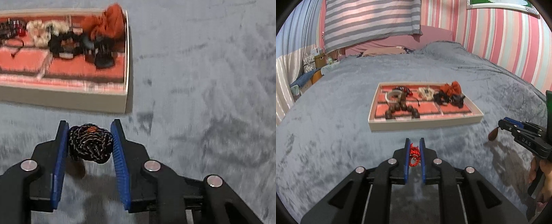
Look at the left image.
pixel (228, 166) range from camera = 21 centimetres
estimated 3D distance, pixel (226, 47) to pixel (136, 161) = 33 centimetres
pixel (241, 163) camera range = 21 centimetres
line length pixel (241, 163) to pixel (138, 123) = 13 centimetres
farther one between pixel (226, 47) and pixel (138, 123) = pixel (226, 47)
pixel (201, 105) depth value = 26 centimetres
closer to camera (pixel (136, 161) vs pixel (192, 68)) = pixel (136, 161)
d(pixel (228, 166), pixel (201, 105)) = 9 centimetres
